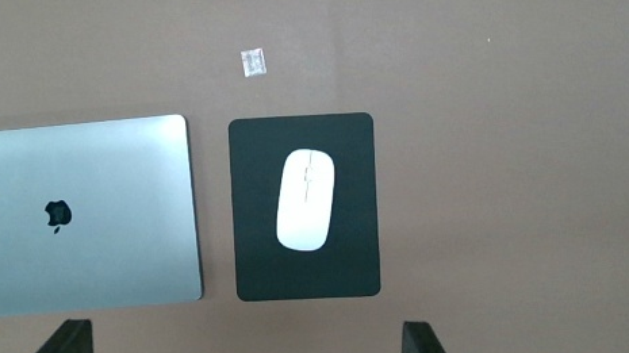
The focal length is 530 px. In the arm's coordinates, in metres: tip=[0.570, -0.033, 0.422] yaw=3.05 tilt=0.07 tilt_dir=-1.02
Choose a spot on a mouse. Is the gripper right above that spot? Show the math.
Mouse: pixel (305, 200)
Where the gripper would land: (289, 180)
Offset right in the picture ~ 0.016 m
Offset up in the picture ~ -0.023 m
Picture right, in the arm's axes = (cos(yaw), sin(yaw)) = (cos(3.05), sin(3.05)) = (-0.996, 0.091)
Picture up, in the arm's axes = (-sin(yaw), cos(yaw)) = (-0.091, -0.996)
Move = offset right * picture right + offset up * picture up = 0.016 * (-0.996, 0.091) + (-0.023) * (-0.091, -0.996) = (-0.014, 0.024) m
Goal = tip + move = (0.570, -0.033) + (-0.014, 0.024) = (0.556, -0.009) m
Length of the move = sqrt((-0.014)**2 + 0.024**2) = 0.028 m
Lined up (within 0.02 m)? 0.028 >= 0.02, so no
